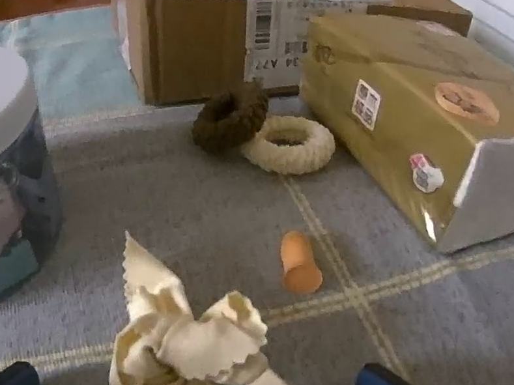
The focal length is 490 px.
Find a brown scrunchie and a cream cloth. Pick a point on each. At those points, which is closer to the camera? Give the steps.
Brown scrunchie: pixel (227, 122), depth ~ 21.7 cm
Cream cloth: pixel (172, 360), depth ~ 13.0 cm
Compare the depths: 13.0 < 21.7
Answer: cream cloth
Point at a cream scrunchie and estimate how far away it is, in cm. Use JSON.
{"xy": [314, 148], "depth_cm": 22.1}
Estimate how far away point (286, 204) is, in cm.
21.4
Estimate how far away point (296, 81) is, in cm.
27.6
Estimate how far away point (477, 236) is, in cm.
18.8
